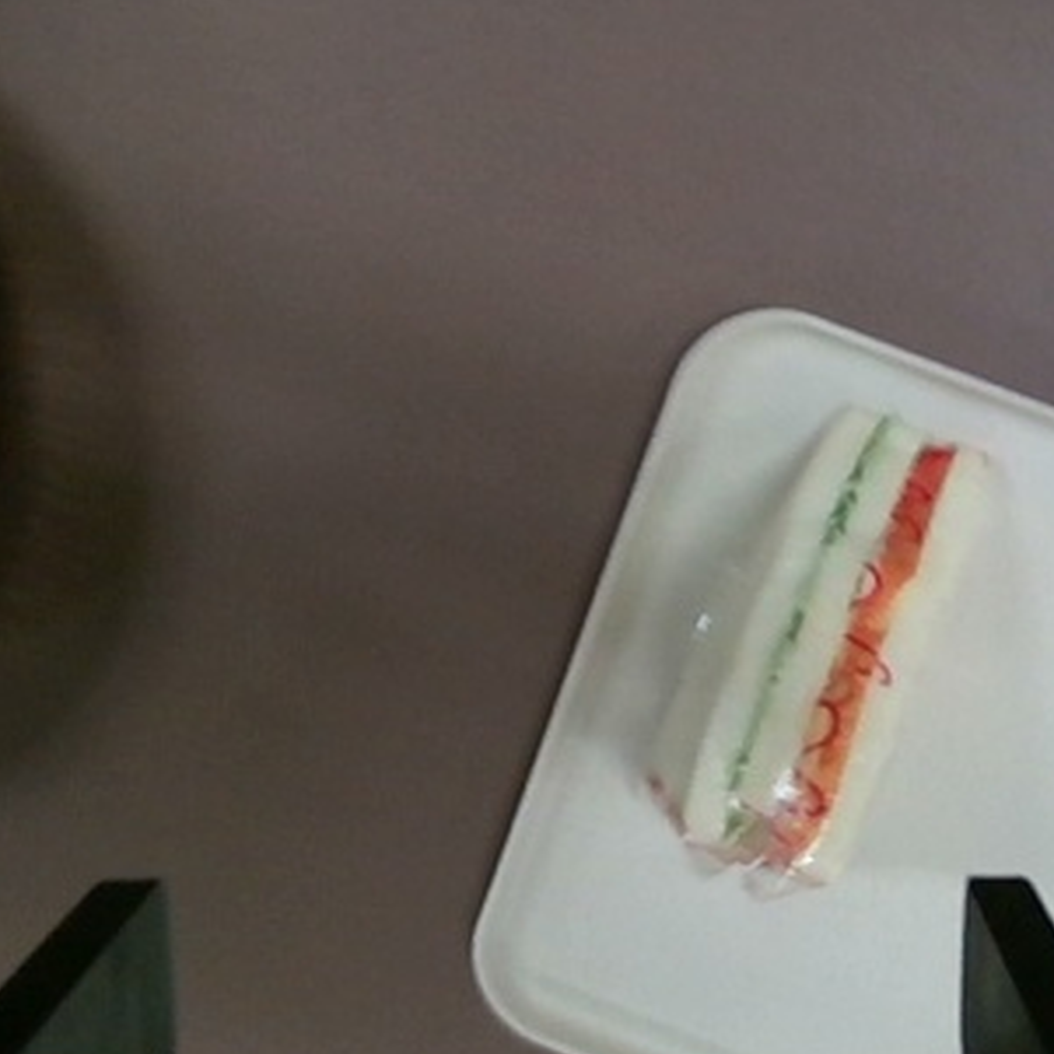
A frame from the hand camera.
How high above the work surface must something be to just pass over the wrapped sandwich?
It reaches 0.089 meters.

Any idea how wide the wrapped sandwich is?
Best guess: 0.054 meters.

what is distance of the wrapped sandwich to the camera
Looks like 0.366 meters.

